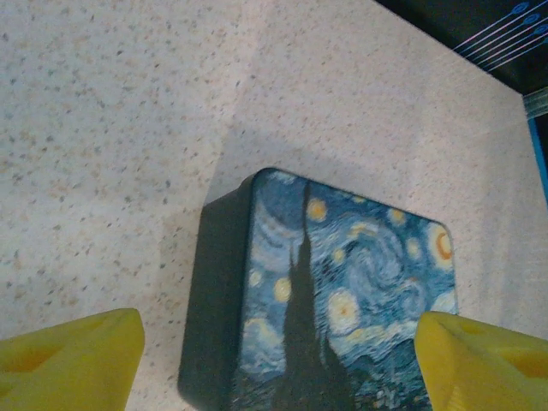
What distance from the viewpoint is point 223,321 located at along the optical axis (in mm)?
152

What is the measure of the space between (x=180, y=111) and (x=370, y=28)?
27.9 cm

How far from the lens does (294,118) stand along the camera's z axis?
291 millimetres

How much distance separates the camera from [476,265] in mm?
409

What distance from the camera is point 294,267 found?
0.164m

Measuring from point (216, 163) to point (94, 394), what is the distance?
0.181m

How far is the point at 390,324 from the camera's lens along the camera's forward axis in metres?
0.193

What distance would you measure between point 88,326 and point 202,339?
0.335ft

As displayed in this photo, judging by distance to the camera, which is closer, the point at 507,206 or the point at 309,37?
the point at 309,37

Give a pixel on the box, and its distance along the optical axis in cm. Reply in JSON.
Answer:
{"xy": [342, 300], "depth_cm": 17.7}

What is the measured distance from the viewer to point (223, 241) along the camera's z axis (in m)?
0.174

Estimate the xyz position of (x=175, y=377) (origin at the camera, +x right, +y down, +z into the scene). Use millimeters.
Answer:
(-57, 101, 193)

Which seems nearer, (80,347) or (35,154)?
(80,347)

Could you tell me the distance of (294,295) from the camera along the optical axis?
16.1 cm

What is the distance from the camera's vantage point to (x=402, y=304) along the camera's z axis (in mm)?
202

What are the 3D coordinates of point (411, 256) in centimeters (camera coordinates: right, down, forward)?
(9.0, 3.4, 21.7)

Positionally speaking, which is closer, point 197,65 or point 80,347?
point 80,347

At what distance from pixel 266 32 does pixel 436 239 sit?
0.223 meters
